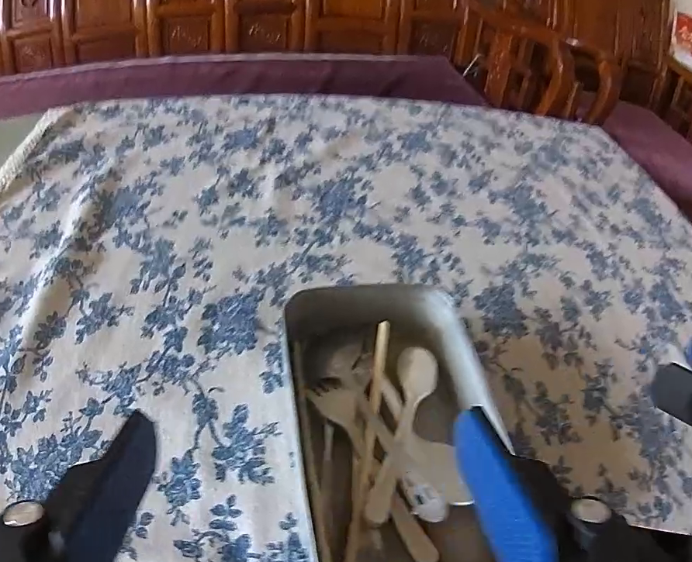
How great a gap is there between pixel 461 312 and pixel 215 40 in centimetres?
113.9

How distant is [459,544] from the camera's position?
26.0 centimetres

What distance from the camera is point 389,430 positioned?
0.990 feet

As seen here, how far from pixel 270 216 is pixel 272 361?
0.581 ft

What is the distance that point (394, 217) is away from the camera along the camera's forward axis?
496 millimetres

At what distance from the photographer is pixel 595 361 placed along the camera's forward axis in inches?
15.04

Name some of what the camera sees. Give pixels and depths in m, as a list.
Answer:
- metal tray [364,301]: 0.345 m
- blue-flowered tablecloth [154,230]: 0.438 m
- white spoon [418,371]: 0.330 m
- purple cushion [193,77]: 1.039 m

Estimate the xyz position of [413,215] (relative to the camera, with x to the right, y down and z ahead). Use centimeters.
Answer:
(7.3, -6.9, 50.2)

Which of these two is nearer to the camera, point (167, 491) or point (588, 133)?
point (167, 491)

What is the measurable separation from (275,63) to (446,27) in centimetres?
53.2

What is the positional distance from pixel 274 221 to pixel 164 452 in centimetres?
25.6

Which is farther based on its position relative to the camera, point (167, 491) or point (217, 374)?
point (217, 374)

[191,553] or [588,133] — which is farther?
[588,133]

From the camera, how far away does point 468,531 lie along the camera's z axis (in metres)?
0.266

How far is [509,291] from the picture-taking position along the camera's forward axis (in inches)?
17.10

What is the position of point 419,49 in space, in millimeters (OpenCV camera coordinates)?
(224, -678, 1273)

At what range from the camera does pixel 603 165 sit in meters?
0.684

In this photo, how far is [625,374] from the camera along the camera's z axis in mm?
374
